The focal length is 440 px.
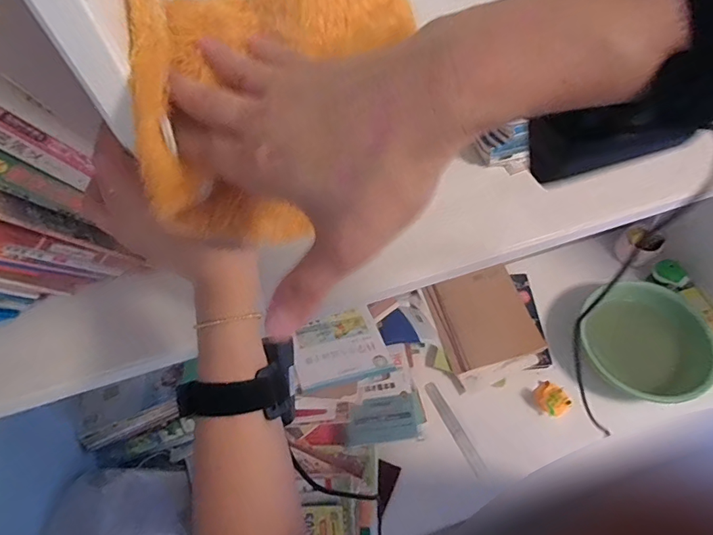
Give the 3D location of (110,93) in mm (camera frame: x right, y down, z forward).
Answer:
(-118, -84, 217)

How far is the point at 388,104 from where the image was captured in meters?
0.149

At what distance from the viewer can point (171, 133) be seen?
22.1 cm

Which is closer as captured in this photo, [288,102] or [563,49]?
[563,49]

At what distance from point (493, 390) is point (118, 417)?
2.514 feet

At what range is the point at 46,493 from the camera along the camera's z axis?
0.718m

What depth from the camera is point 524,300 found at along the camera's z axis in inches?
42.45

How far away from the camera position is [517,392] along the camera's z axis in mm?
976

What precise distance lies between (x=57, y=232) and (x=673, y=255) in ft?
3.922

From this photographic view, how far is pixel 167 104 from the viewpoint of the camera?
0.722 feet

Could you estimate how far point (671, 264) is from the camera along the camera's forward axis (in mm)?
1035

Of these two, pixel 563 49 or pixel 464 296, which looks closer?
pixel 563 49

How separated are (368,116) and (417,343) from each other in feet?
2.955

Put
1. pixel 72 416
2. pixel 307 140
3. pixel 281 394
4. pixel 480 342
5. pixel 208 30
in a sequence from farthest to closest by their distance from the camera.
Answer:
pixel 480 342 → pixel 72 416 → pixel 281 394 → pixel 208 30 → pixel 307 140

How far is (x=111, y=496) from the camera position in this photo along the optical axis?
2.363 ft

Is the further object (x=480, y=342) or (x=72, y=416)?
(x=480, y=342)

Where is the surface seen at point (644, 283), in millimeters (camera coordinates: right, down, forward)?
(687, 39, 1028)

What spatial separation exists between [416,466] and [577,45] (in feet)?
3.103

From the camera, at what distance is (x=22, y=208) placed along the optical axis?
1.290 feet

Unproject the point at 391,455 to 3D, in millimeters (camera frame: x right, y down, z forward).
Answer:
(75, 400, 936)

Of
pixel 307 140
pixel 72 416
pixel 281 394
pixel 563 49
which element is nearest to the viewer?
pixel 563 49

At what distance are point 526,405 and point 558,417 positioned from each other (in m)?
0.069

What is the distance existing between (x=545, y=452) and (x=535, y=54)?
0.975 m
